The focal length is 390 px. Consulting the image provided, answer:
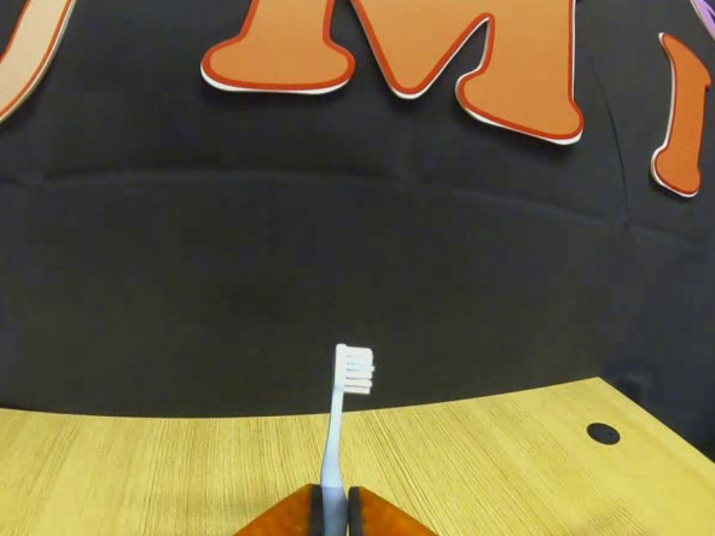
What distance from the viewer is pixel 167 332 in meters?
0.342

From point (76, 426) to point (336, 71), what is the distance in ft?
1.705

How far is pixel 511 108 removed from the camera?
345mm

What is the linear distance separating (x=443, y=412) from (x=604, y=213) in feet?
1.189

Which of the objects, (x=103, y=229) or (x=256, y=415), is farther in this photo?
(x=256, y=415)

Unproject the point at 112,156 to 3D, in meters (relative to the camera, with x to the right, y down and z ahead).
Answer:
(-0.208, -0.120, 0.277)

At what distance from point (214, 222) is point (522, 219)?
0.315 m

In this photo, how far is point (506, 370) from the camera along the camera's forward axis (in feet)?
1.546

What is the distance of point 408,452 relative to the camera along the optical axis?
0.375 meters

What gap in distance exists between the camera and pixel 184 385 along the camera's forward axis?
1.208 ft

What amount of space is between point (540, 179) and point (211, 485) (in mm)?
502

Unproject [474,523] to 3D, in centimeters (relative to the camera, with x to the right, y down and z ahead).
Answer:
(11.6, 26.4, 27.5)

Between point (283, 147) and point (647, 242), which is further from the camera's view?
point (647, 242)

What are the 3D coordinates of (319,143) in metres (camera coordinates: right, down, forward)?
(-0.032, -0.126, 0.325)

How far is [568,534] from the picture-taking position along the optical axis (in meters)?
0.247

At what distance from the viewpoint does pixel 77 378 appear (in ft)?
1.090

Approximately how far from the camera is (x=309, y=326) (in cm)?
37.7

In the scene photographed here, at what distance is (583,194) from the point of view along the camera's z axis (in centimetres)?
41.0

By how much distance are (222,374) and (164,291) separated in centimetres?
12.1

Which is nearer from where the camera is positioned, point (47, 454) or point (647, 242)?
point (47, 454)

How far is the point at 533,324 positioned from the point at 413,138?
297mm
